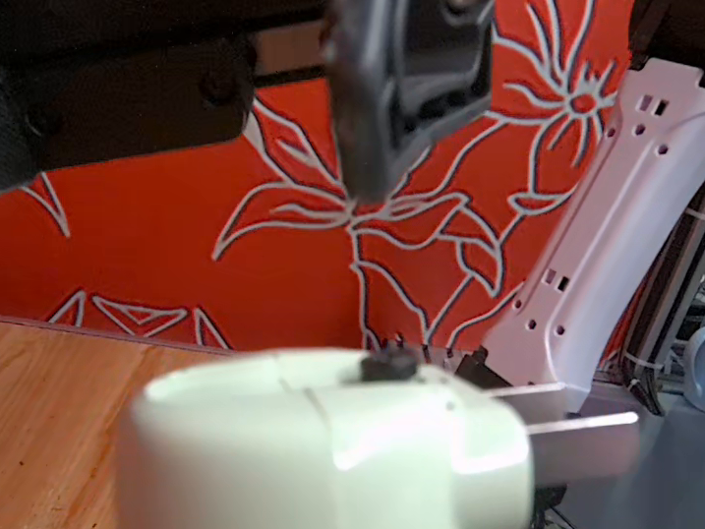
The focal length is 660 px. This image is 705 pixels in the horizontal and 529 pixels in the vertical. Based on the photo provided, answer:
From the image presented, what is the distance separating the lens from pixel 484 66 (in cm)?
13.5

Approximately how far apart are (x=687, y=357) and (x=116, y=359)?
60.5 centimetres

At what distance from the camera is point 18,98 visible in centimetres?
13.5

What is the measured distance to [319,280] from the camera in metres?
0.77

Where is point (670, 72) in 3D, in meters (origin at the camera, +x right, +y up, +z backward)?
(0.176, 0.097, -0.403)

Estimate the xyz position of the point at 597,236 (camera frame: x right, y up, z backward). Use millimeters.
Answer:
(146, 13, -419)

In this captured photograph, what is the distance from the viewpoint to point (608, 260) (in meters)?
0.42

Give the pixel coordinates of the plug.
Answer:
[570,433]

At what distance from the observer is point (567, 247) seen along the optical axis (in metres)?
0.43

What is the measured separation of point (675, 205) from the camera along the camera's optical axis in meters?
0.41

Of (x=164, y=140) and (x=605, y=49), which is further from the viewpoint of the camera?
(x=605, y=49)

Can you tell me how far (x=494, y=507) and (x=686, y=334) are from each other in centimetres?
80.6

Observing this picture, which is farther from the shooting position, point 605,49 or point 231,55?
point 605,49

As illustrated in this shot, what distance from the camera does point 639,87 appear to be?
415 millimetres

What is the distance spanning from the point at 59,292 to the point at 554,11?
0.59 metres

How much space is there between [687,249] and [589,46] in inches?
8.47

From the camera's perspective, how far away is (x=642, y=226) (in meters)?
0.41
